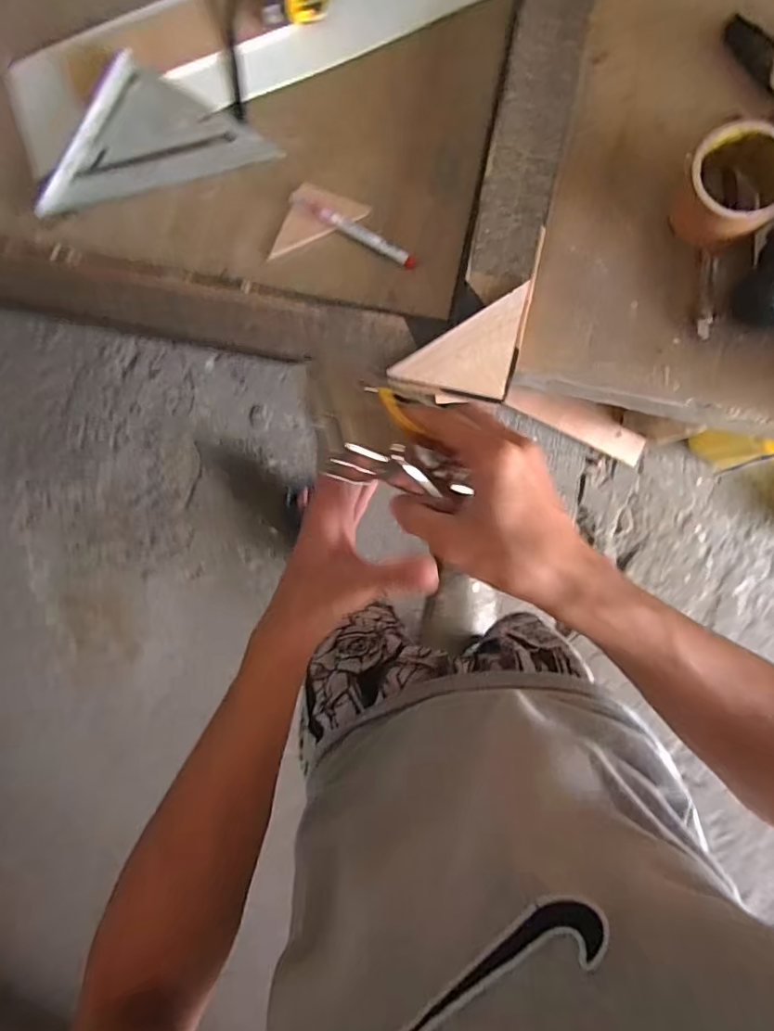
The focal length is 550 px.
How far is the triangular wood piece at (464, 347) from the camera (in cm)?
51.1
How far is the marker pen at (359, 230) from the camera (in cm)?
55.7
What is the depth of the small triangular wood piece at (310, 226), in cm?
56.4
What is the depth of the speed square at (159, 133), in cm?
57.6
